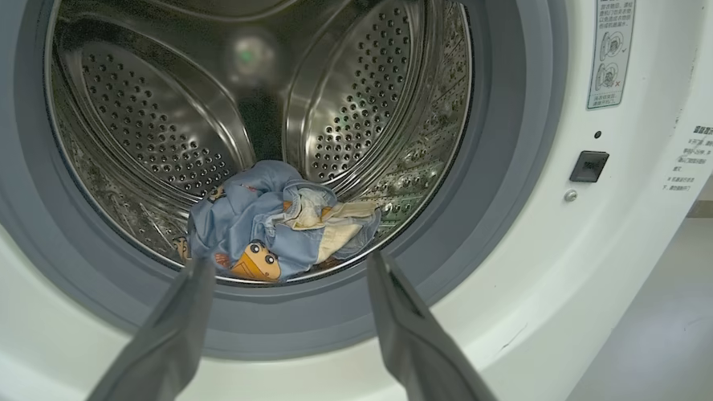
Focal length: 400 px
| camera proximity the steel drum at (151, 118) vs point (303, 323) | point (303, 323) |
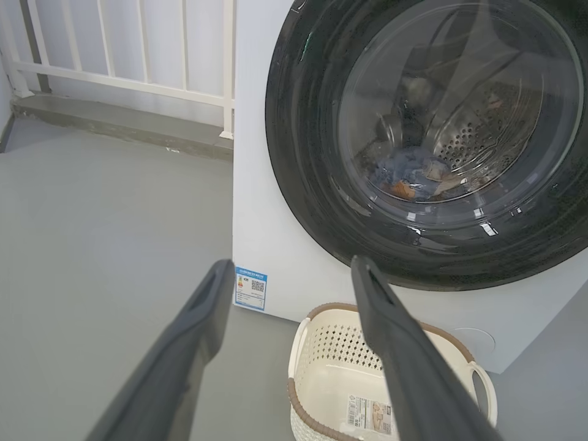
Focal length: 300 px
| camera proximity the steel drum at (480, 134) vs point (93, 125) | the steel drum at (480, 134) |
